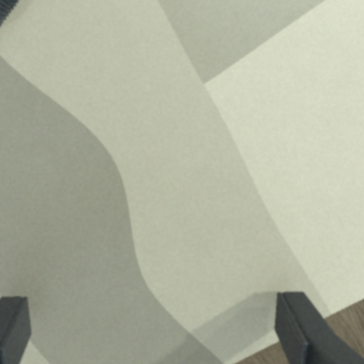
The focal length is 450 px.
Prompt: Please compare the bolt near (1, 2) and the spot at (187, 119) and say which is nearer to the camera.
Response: The bolt near (1, 2).

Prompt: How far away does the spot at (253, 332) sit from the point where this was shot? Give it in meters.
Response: Around 0.182 m.

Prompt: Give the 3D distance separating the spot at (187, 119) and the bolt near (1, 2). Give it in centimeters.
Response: Around 6.7 cm.

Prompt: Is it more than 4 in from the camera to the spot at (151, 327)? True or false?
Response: True.

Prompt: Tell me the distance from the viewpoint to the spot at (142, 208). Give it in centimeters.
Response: Around 16.1 cm.

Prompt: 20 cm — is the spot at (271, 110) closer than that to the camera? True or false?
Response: True.

